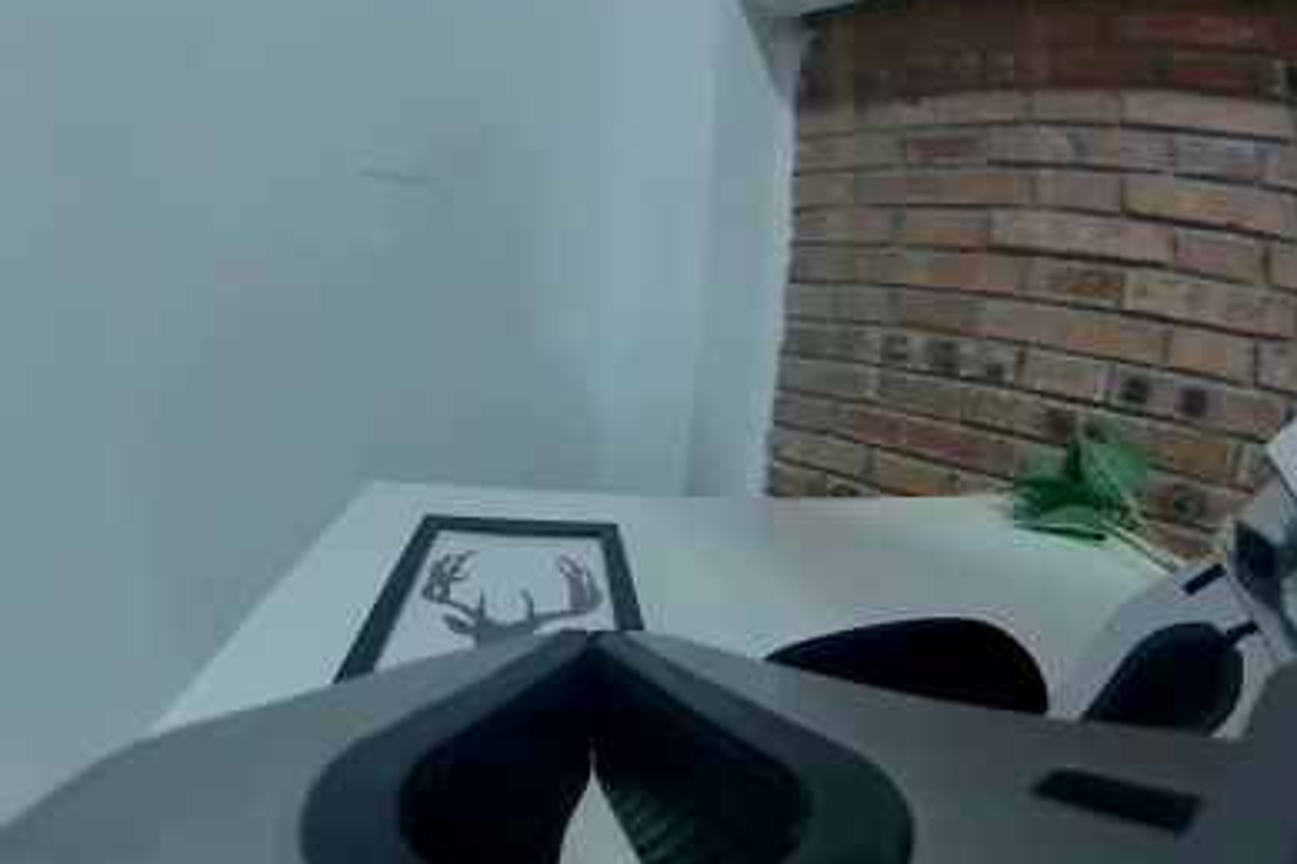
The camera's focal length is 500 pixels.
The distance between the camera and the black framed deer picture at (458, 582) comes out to 30 cm.
